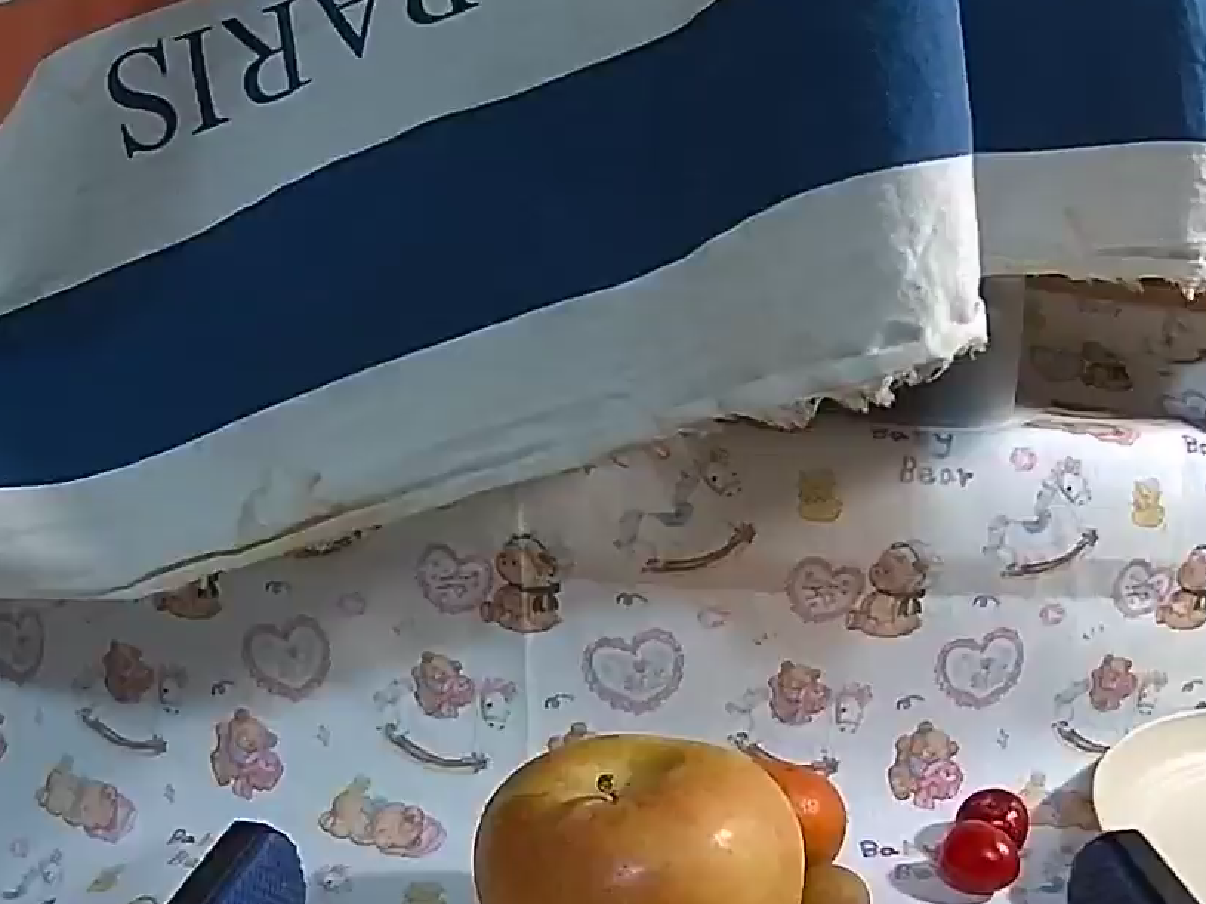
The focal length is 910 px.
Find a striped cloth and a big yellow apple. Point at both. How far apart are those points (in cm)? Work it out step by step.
Striped cloth: pixel (203, 70), depth ~ 21.9 cm
Big yellow apple: pixel (638, 872), depth ~ 19.2 cm
Gap across the image ~ 25.7 cm
Depth gap = 21.9 - 19.2 = 2.7 cm
Total distance = sqrt(gap across the image**2 + depth gap**2) = sqrt(25.7**2 + 2.7**2) = 25.8 cm
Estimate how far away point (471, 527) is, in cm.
30.6
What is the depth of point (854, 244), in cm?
19.2
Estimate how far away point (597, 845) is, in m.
0.195
